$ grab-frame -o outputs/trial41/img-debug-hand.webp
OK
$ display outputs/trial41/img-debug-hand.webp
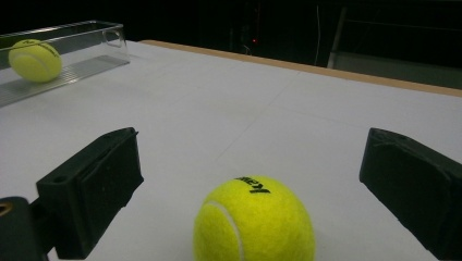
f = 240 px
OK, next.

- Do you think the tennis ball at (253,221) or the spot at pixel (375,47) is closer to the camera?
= tennis ball at (253,221)
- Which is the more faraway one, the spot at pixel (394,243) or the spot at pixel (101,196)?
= spot at pixel (394,243)
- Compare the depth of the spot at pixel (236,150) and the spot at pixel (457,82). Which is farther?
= spot at pixel (457,82)
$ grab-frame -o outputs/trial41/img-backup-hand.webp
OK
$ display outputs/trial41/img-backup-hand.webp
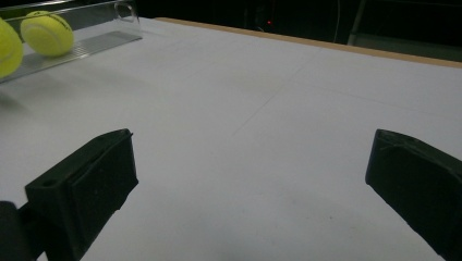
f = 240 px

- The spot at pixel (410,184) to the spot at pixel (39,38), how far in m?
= 0.439
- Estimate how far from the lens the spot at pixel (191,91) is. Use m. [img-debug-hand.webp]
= 0.365
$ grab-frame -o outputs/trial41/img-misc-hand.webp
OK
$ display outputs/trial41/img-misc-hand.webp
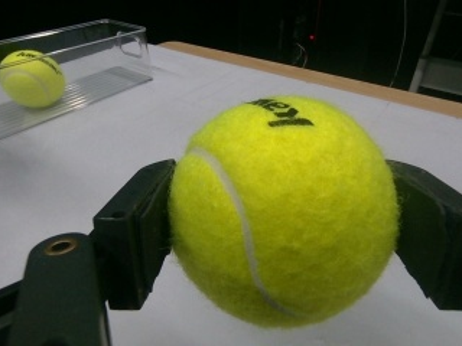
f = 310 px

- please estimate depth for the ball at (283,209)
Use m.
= 0.053
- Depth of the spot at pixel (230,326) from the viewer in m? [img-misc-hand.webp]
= 0.178
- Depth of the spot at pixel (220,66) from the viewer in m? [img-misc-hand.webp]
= 0.517
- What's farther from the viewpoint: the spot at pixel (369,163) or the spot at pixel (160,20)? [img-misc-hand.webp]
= spot at pixel (160,20)
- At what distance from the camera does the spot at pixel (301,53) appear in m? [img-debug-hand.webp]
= 1.687
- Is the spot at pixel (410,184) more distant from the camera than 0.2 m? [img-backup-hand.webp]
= No
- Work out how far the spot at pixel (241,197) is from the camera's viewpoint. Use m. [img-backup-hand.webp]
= 0.163
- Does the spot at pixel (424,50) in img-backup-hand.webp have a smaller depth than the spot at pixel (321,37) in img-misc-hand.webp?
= Yes
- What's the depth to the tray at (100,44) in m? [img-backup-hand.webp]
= 0.403
